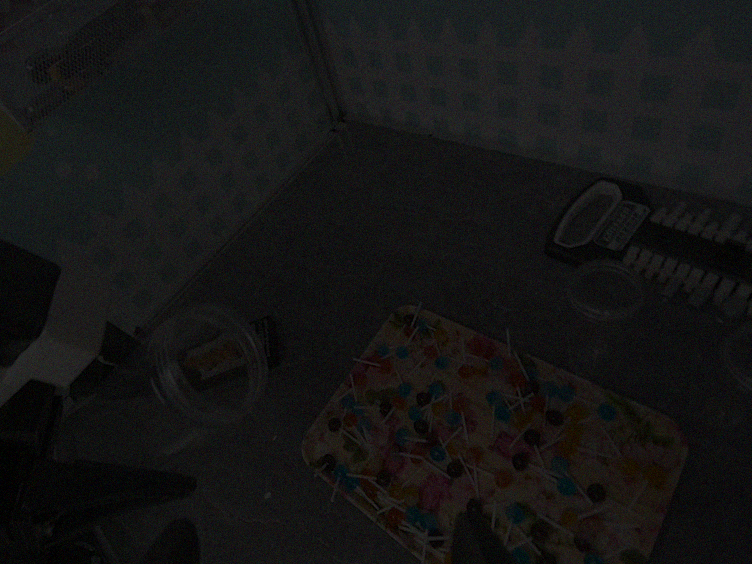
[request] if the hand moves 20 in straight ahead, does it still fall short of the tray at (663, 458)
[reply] no
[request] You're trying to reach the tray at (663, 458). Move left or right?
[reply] right
